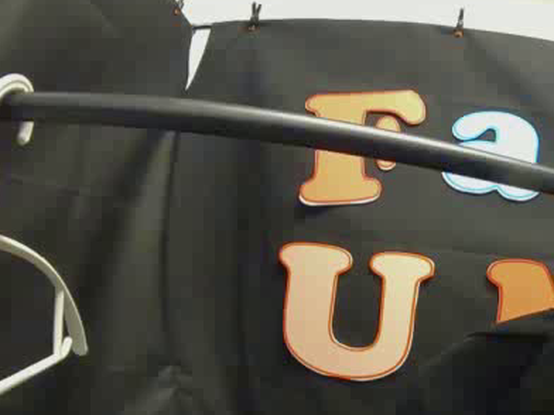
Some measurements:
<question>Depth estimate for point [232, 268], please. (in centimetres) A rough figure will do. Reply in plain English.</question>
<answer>Point [232, 268] sits 113 centimetres from the camera.</answer>
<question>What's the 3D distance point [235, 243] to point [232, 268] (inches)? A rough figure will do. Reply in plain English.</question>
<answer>Measured in 3D, the distance from point [235, 243] to point [232, 268] is 3 inches.</answer>
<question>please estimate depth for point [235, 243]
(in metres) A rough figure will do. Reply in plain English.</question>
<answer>In camera coordinates, point [235, 243] has a depth of 1.15 metres.</answer>
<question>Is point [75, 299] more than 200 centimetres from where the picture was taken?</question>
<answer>no</answer>
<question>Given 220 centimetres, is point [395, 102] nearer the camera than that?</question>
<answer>yes</answer>
